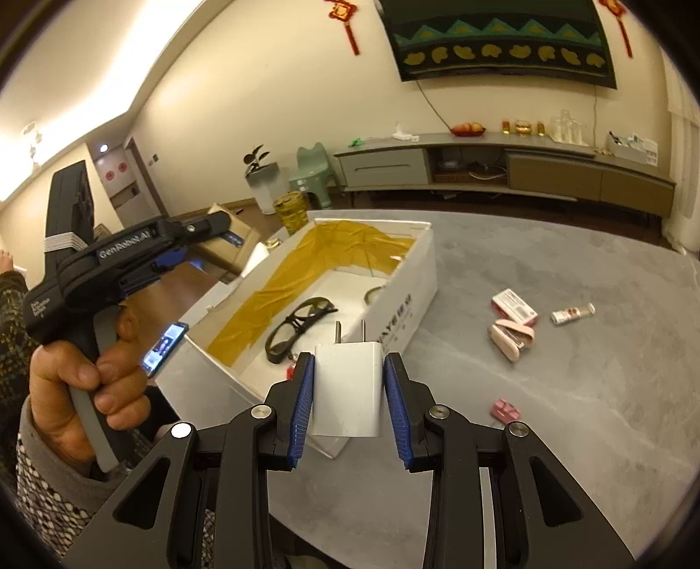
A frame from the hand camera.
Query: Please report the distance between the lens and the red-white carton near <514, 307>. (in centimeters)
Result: Roughly 33.3cm
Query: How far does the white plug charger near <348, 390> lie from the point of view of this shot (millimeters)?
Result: Roughly 105mm
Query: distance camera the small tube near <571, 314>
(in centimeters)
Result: Roughly 29.1cm
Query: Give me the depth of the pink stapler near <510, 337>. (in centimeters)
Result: Roughly 29.6cm
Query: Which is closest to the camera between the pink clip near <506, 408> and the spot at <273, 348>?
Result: The pink clip near <506, 408>
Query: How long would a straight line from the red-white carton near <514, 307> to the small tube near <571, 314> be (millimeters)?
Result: Roughly 95mm
